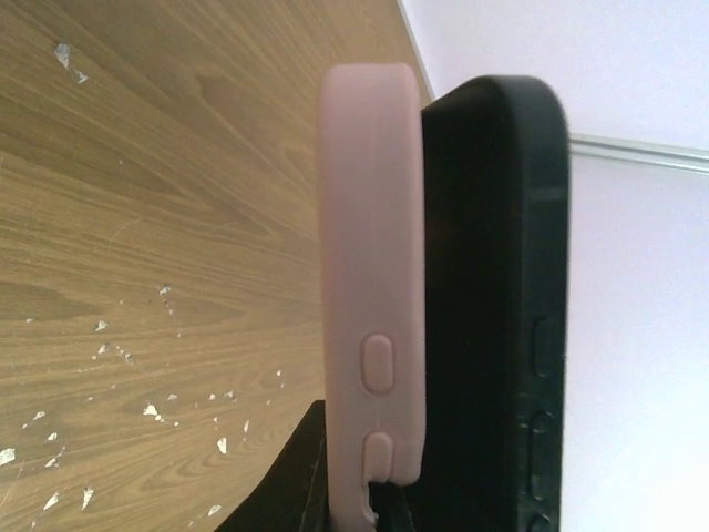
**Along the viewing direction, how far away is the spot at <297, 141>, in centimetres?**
It's about 37.5 cm away.

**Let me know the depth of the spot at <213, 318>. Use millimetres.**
It's 333 mm away.

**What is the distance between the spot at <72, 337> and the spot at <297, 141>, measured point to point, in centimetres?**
It comes to 23.1 cm.

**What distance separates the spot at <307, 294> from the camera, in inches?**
18.5 in from the camera.

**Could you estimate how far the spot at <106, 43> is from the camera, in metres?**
0.205 m.

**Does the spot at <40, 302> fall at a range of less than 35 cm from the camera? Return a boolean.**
True

